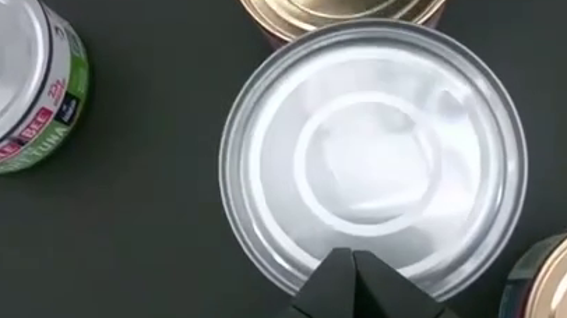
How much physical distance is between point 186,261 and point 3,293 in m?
0.087

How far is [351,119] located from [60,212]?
0.490 feet

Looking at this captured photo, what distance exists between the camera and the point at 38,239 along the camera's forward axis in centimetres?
21.0

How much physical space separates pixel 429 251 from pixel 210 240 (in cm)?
10.2

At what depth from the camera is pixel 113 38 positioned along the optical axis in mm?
227

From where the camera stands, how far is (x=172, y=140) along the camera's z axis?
20.9 centimetres

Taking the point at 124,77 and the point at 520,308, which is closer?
the point at 520,308

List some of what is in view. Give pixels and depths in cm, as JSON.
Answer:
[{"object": "pale-topped tin", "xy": [376, 159], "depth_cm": 12.8}]

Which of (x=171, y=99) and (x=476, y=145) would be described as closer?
(x=476, y=145)

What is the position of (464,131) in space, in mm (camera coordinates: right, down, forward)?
(52, -8, 128)

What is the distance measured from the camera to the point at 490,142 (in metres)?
0.127

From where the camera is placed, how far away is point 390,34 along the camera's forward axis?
130 mm

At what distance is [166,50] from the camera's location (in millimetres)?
220

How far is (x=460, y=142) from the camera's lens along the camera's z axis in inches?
5.02

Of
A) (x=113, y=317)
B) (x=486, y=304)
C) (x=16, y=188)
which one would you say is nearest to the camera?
(x=486, y=304)

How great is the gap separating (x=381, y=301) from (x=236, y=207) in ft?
0.216

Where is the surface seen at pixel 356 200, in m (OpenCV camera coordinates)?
(0.021, 0.012, 0.127)

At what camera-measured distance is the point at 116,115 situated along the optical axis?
0.712ft
